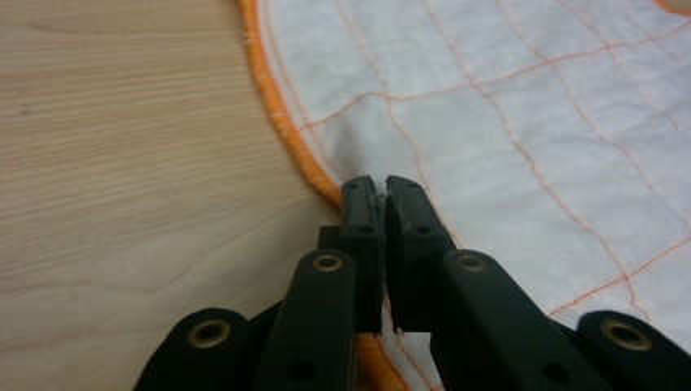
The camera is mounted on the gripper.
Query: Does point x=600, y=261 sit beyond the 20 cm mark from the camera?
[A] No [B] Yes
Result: [A] No
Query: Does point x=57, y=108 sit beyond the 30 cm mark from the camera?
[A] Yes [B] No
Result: [B] No
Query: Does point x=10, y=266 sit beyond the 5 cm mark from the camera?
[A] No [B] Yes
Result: [B] Yes
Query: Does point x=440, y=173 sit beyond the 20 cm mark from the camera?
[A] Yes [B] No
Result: [B] No
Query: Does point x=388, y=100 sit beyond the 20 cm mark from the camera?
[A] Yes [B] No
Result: [B] No
